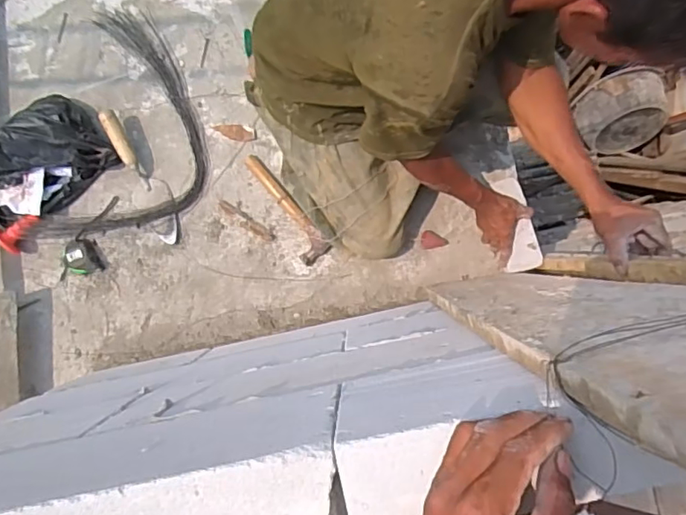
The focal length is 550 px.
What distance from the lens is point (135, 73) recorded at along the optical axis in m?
1.237

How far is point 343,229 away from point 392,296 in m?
0.220

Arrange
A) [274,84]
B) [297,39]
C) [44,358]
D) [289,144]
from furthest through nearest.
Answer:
[44,358] → [289,144] → [274,84] → [297,39]

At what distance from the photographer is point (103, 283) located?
122.8 cm

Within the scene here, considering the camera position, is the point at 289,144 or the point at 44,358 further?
the point at 44,358

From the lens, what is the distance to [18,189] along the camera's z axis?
1158 millimetres

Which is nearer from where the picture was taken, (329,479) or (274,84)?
(329,479)

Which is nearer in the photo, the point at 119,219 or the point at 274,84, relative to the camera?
the point at 274,84

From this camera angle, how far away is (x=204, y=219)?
1236mm

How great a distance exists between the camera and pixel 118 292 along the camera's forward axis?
4.034 feet

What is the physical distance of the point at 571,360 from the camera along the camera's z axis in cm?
39.0

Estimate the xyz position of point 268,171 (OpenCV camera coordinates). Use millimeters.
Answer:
(-166, -192, 1223)

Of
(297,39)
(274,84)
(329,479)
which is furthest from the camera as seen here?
(274,84)

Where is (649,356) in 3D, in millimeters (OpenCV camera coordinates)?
(197, 63, 363)

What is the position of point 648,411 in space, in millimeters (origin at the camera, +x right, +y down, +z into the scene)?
(149, 75, 276)

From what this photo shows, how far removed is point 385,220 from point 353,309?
24.4cm

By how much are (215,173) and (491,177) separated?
2.020 feet

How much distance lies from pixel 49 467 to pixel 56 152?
30.42 inches

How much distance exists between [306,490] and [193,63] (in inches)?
42.75

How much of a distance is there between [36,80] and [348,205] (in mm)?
802

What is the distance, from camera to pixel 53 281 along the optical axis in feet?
4.000

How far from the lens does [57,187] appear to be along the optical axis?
3.900ft

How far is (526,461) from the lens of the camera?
0.337 meters
